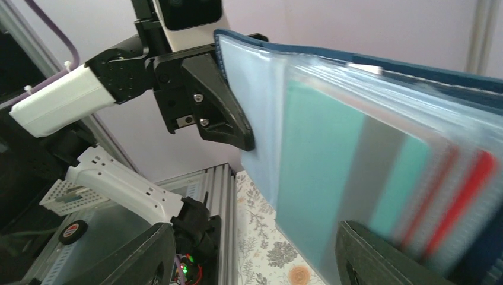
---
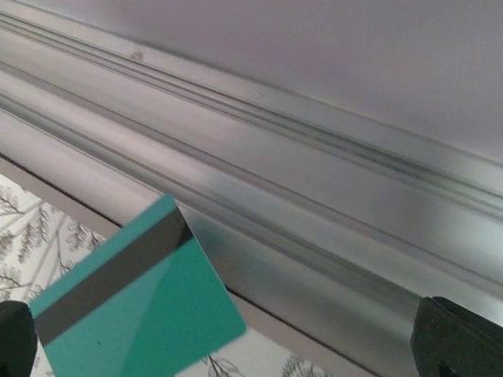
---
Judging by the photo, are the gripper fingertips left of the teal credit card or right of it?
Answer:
right
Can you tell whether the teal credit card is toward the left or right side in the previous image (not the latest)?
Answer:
right
